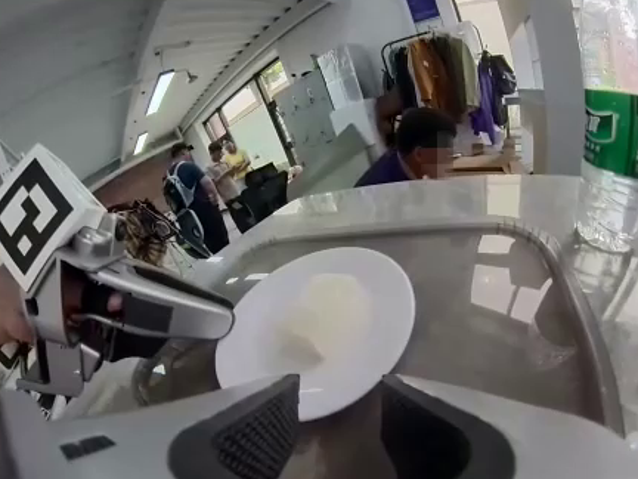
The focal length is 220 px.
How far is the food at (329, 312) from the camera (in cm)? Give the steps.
Real size: about 8.4 cm
Edge pixels: (282, 361), (359, 283)
Size in the image = sqrt((359 - 282)^2 + (361 - 283)^2) = 110 px
Depth = focal length * real size / size in the image = 220 * 8.4 / 110 = 16.8 cm
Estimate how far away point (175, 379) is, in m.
0.17
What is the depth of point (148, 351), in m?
0.14
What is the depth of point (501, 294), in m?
0.13
